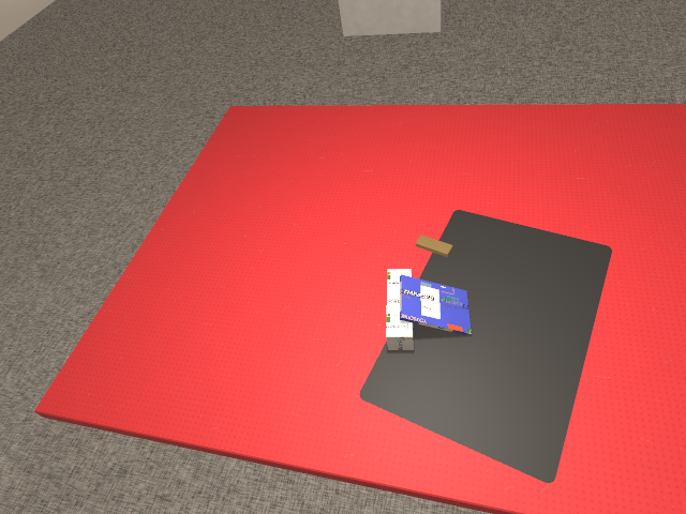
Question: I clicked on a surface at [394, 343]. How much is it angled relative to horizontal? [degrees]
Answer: 90

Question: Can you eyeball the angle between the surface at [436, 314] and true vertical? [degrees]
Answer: 64

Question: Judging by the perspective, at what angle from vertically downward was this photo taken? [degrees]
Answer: 41

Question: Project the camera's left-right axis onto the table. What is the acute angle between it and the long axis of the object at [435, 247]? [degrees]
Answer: 32

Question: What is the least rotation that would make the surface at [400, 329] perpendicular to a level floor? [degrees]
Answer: 90

